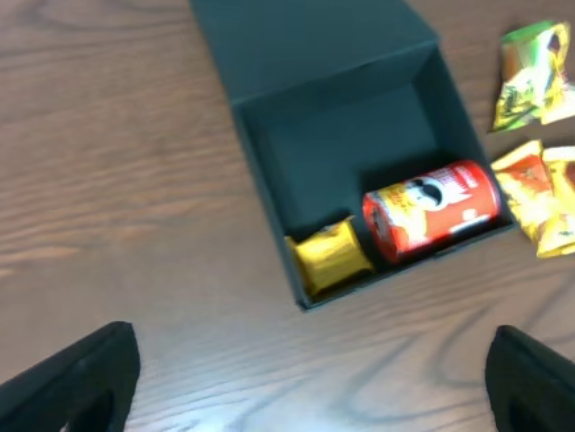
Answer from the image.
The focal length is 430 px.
To find the green packet at [538, 95] in a copy of this photo flipped top-to-bottom, should you look on the right or left? Answer: right
If this photo were cropped to just its left half, would most of the green packet at [538, 95] survive the crop? Answer: no
